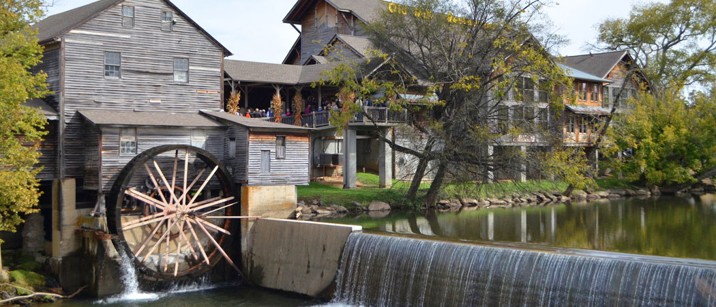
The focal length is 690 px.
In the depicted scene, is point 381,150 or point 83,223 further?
point 381,150

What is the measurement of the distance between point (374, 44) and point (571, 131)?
917 inches

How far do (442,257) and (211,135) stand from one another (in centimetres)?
1065

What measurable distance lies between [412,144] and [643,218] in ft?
38.5

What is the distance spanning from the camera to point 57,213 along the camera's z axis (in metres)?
22.3

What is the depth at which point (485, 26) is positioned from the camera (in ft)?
106

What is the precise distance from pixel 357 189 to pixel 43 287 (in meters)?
17.9

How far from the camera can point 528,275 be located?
16.0 meters

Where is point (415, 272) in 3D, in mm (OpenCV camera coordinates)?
(1525, 3149, 18312)

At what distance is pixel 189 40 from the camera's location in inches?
1022

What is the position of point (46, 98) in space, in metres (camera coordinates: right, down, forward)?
(-10.60, -1.87, 23.56)

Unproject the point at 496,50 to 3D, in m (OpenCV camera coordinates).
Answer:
(6.49, -4.86, 32.53)

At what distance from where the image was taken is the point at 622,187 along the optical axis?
47.4 meters

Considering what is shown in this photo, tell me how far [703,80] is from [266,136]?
4937 centimetres

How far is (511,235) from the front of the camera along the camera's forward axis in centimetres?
2633

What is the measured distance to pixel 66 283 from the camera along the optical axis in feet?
71.2

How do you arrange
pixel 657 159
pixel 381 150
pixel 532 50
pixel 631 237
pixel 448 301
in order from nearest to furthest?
1. pixel 448 301
2. pixel 631 237
3. pixel 532 50
4. pixel 381 150
5. pixel 657 159

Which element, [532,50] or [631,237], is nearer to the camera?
[631,237]

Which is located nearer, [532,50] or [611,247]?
[611,247]

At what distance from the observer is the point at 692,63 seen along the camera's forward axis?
61219 mm

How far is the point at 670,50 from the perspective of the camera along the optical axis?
2446 inches

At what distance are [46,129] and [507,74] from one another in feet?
66.8

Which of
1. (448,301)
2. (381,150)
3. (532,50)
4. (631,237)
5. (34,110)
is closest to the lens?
(448,301)
